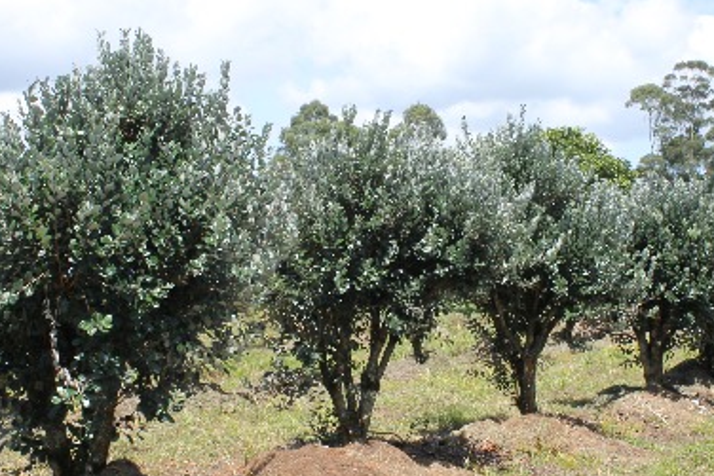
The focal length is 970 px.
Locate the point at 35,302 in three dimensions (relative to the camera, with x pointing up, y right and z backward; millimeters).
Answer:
(-549, -2711, -8346)

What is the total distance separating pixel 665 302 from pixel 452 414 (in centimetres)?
520

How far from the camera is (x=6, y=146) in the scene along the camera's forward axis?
8.30 m

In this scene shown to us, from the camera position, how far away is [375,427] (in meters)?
14.4

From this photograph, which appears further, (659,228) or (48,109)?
(659,228)

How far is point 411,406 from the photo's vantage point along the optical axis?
16371 millimetres

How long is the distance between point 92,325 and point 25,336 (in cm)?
114

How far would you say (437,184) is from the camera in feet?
35.7

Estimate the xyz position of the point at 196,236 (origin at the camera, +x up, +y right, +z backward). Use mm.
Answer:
(13, -1376, -8454)

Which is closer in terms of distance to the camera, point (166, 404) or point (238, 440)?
point (166, 404)

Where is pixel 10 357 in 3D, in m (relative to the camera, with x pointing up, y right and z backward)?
(-1.04, -2.99, -8.54)

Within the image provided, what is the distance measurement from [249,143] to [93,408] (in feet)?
9.07

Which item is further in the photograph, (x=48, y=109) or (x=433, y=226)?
(x=433, y=226)

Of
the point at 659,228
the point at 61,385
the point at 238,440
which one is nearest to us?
the point at 61,385

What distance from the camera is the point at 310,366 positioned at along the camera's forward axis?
11131 mm

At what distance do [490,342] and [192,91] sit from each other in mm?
7193

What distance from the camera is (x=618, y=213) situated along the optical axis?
14.0m

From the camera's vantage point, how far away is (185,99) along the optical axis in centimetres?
910

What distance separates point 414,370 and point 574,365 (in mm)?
4331

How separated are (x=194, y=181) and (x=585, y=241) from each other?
679cm

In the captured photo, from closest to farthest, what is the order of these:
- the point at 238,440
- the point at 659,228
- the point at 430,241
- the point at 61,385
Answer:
the point at 61,385, the point at 430,241, the point at 238,440, the point at 659,228

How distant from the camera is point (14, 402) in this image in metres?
8.65

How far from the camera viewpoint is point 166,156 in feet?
28.8
